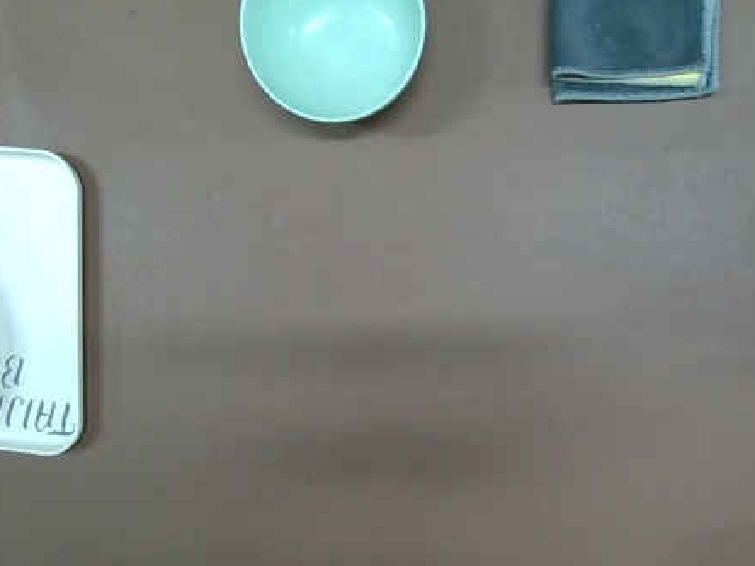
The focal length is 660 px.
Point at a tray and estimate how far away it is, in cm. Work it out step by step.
Location: (2, 228)
Edges: (2, 148), (2, 449)
Span in pixels = 449 - 148 = 301 px
True span ~ 26.7 cm
Distance = focal length * true span / span in pixels = 660 * 26.7 / 301 = 58.5 cm
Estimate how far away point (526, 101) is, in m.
0.510
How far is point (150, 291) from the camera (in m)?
0.566
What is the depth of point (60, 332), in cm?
57.7
